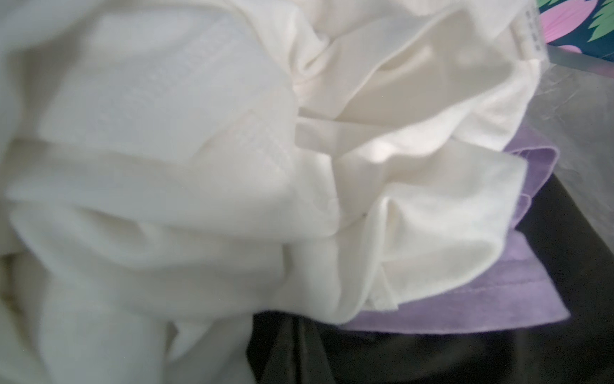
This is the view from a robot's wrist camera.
For this image, determine the depth of the white garment at (157, 156). Measure in meters. Tell me briefly.
Answer:
That's 0.053 m.
How far from the spot at pixel (316, 152) is the white garment at (157, 156) in meters? Tell me briefly.
Answer:
About 0.045 m, straight-line.
How far from the camera would you say the spot at pixel (516, 122) is in meters? Tell me briefly.
Answer:
I'd estimate 0.106 m.
How far off is the spot at pixel (20, 329) from whoever took this picture in meters? Tell me briefly.
Answer:
Depth: 0.060 m.
If I'm looking through this camera, how far away is the spot at pixel (303, 373) in meters? Tell me briefly.
Answer:
Somewhere near 0.064 m.
Estimate how far from the lens the spot at pixel (316, 152) is. Measure in meters. Tell me briefly.
Answer:
It's roughly 0.078 m from the lens.
